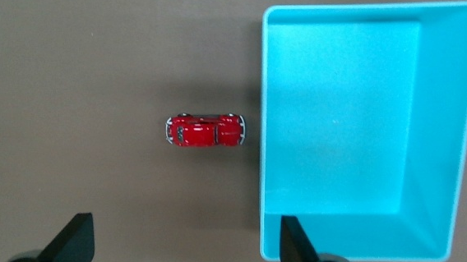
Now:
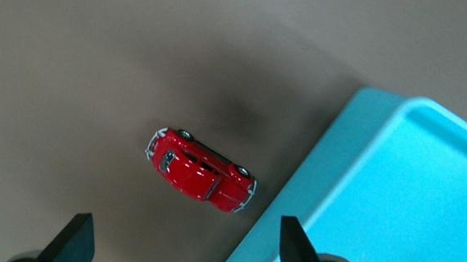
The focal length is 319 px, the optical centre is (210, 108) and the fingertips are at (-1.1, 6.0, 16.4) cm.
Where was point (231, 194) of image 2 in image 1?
[229, 130]
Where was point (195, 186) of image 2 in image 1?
[206, 139]
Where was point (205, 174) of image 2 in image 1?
[206, 127]
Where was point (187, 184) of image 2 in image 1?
[202, 141]
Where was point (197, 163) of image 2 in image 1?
[198, 123]
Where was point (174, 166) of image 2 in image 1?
[187, 135]
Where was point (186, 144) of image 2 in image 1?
[186, 118]
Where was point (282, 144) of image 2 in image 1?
[241, 86]
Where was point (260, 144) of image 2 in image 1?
[229, 96]
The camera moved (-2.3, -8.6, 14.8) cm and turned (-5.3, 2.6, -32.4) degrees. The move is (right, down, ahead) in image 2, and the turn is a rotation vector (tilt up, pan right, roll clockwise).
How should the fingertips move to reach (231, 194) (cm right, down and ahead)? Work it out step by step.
Match in image 1: (229, 130)
Lens distortion: small
Corrected for the turn = (229, 130) rotated by (5.3, -2.6, 32.4) degrees = (209, 105)
Parallax in y = 105 - 194 = -89 px
Pixels from centre = 105 - 108 = -3 px
Depth = (focal length * move down - pixels from centre * move ahead) / parallax = (319 * (-8.6) - (-3) * 14.8) / (-89) = (-2743.4 - (-44.4)) / (-89) = -2699 / (-89) = 30.3 cm
Right of the camera = (x - centre x) * depth / focal length = (231 - 210) * 30.3 / 319 = 2.0 cm
Down from the camera = (y - centre y) * depth / focal length = (194 - 108) * 30.3 / 319 = 8.2 cm
From the fingertips = (right, down, depth) - fingertips = (2.0, 8.2, 30.3) - (-1.1, 6.0, 16.4) = (3.1, 2.2, 13.9) cm
Would closing now pinch that exact spot? no
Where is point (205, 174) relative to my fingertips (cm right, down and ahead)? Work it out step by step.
Match in image 1: (206, 127)
Lens distortion: small
Corrected for the turn = (206, 127) rotated by (5.3, -2.6, 32.4) degrees = (191, 90)
Parallax in y = 90 - 174 = -84 px
Pixels from centre = 90 - 108 = -18 px
Depth = (focal length * move down - pixels from centre * move ahead) / parallax = (319 * (-8.6) - (-18) * 14.8) / (-84) = (-2743.4 - (-266.4)) / (-84) = -2477 / (-84) = 29.5 cm
Right of the camera = (x - centre x) * depth / focal length = (205 - 210) * 29.5 / 319 = -0.5 cm
Down from the camera = (y - centre y) * depth / focal length = (174 - 108) * 29.5 / 319 = 6.1 cm
From the fingertips = (right, down, depth) - fingertips = (-0.5, 6.1, 29.5) - (-1.1, 6.0, 16.4) = (0.6, 0.1, 13.1) cm
Would closing now pinch that exact spot? no
